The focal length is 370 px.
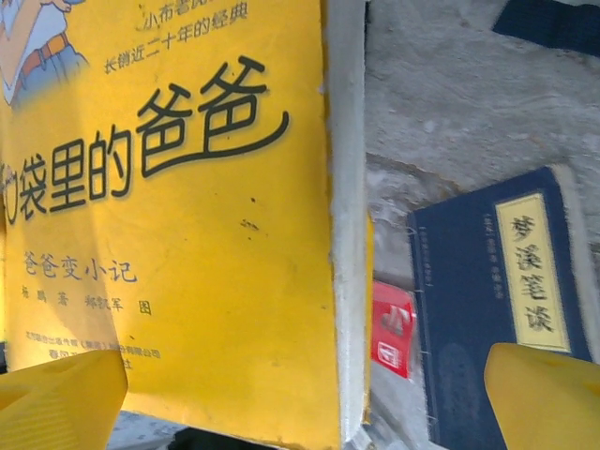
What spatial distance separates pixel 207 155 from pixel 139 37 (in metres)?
0.036

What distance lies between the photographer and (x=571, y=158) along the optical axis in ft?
0.716

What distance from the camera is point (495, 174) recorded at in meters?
0.261

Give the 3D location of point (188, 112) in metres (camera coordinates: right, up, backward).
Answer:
(-0.025, 0.025, -0.081)

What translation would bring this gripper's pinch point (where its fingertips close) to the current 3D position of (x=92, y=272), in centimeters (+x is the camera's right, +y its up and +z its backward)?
(-5.8, 2.3, -0.5)

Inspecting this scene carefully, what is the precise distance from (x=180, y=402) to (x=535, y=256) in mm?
216

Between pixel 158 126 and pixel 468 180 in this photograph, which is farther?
pixel 468 180

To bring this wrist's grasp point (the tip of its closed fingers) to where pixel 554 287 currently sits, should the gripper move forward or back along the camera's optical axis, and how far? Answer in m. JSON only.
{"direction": "forward", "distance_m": 0.115}

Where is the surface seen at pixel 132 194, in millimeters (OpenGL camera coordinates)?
(-43, 8, -92)

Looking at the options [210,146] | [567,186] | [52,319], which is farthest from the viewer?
[567,186]

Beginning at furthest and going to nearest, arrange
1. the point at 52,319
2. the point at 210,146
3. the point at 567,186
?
the point at 567,186, the point at 52,319, the point at 210,146

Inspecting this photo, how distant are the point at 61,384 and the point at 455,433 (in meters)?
0.275

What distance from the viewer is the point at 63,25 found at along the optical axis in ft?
0.327

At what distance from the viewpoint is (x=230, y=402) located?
0.086 m

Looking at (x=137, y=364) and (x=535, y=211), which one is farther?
(x=535, y=211)

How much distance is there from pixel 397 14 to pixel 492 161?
19.4cm

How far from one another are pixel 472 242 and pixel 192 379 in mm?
228

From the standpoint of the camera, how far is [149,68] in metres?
0.086

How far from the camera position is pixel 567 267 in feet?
0.666

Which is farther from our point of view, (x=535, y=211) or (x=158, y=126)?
(x=535, y=211)

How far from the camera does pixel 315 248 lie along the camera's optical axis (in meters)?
0.076

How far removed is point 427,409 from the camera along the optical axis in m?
0.288

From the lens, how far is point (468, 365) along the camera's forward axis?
25.8 centimetres

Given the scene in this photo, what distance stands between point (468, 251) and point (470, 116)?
0.345 feet

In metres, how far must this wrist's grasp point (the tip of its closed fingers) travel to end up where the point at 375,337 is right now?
0.275

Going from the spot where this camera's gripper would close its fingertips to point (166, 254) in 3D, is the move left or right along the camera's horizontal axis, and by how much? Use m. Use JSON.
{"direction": "left", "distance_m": 0.034}

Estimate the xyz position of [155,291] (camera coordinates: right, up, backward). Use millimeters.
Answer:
(-37, -17, -91)
